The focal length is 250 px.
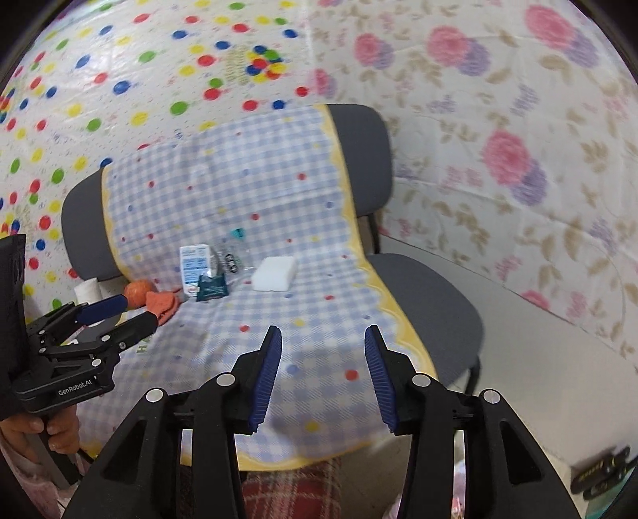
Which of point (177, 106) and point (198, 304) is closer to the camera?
point (198, 304)

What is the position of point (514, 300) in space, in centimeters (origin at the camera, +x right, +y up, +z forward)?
(42.9, -6.2, 42.2)

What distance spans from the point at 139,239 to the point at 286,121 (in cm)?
42.0

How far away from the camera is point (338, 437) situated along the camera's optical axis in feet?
0.759

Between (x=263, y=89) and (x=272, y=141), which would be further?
(x=263, y=89)

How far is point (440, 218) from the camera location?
1.770 ft

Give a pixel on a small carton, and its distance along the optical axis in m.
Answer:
(194, 264), 0.462 m

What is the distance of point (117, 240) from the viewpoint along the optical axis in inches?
16.72

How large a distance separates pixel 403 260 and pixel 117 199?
2.173ft

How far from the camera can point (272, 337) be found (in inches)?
4.31

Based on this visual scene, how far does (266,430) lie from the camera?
0.235 metres

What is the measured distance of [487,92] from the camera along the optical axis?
0.295 meters

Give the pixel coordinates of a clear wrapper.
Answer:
(231,260)

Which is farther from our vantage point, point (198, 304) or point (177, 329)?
point (198, 304)

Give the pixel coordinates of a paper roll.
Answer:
(89,290)

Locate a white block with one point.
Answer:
(275, 274)

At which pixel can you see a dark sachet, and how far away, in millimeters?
(212, 288), 443 millimeters

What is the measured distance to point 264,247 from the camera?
531 mm

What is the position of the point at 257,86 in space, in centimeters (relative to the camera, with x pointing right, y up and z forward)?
(-20.2, 57.9, 58.8)

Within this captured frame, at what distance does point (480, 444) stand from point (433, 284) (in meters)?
0.374

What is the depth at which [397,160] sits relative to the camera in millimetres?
580

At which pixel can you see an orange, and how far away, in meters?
(140, 292), 0.453 meters

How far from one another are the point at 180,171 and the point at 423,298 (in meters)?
0.532
